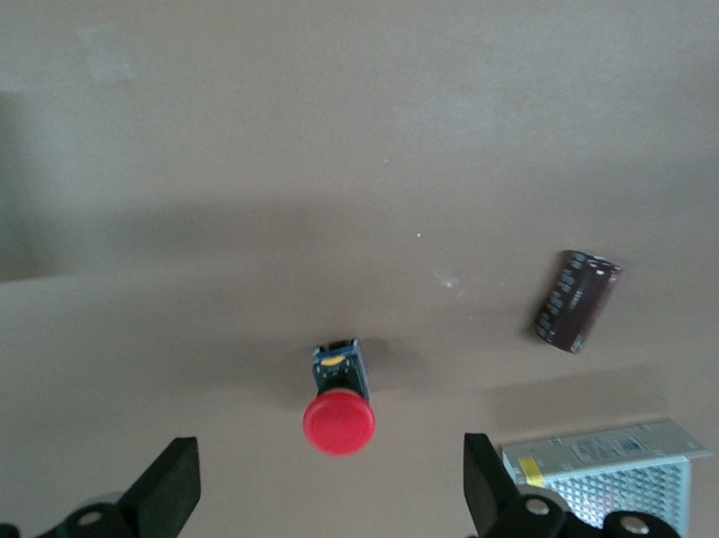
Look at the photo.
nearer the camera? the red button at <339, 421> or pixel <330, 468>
red button at <339, 421>
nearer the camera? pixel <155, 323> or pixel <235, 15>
pixel <235, 15>
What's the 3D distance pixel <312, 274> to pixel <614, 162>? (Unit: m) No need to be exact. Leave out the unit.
0.20
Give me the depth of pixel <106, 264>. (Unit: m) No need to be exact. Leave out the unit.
0.29
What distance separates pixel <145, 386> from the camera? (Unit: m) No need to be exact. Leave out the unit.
0.31
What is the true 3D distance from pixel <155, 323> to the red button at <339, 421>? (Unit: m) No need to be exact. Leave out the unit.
0.15
